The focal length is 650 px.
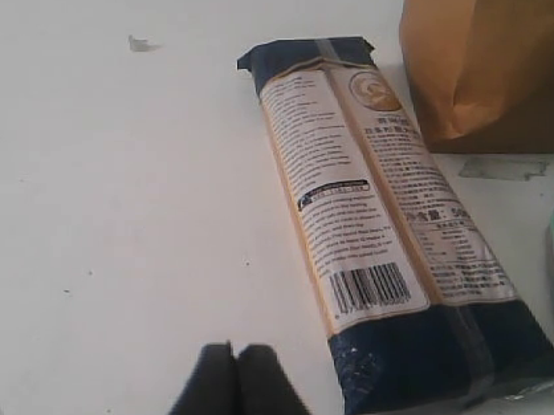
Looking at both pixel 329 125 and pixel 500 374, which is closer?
pixel 500 374

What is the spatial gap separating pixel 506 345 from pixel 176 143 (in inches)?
9.22

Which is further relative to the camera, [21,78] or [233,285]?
[21,78]

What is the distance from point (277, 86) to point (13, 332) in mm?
217

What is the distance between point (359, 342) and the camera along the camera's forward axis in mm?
271

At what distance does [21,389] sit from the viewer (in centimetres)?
27.0

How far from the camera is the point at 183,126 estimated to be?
43.3cm

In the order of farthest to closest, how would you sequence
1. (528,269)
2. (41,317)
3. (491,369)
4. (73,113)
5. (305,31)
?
1. (305,31)
2. (73,113)
3. (528,269)
4. (41,317)
5. (491,369)

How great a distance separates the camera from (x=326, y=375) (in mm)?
282

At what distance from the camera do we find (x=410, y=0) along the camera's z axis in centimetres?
46.8

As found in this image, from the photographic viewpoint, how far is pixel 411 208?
0.327m

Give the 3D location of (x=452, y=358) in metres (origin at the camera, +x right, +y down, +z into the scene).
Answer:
(0.069, 0.060, 0.265)

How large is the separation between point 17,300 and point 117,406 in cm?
8.3

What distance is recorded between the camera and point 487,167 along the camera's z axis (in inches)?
15.78

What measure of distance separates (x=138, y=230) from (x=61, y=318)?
70mm

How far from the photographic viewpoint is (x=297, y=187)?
0.347 m

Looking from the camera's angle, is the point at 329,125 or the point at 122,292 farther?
the point at 329,125

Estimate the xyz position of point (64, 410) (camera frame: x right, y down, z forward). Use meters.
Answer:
(-0.088, 0.084, 0.263)

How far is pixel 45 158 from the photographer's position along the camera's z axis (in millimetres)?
401

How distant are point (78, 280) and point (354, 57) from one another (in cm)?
23.3

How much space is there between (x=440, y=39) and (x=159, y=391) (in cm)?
26.1

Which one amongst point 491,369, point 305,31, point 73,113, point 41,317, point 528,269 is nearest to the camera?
point 491,369

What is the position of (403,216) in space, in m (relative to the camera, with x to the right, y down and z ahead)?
(0.061, 0.005, 0.323)
